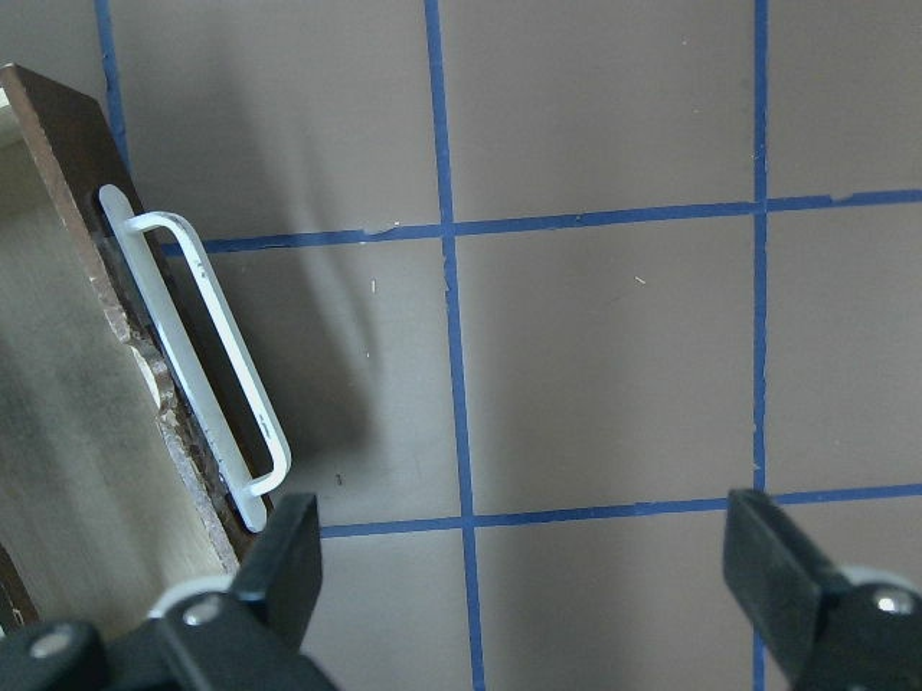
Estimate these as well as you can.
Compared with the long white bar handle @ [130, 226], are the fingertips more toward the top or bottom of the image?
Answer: Bottom.
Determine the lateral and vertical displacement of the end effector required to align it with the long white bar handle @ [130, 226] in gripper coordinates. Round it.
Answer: Left: 19 cm, up: 6 cm.
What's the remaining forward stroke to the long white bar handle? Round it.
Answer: 20 cm.
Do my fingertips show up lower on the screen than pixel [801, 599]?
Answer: No.
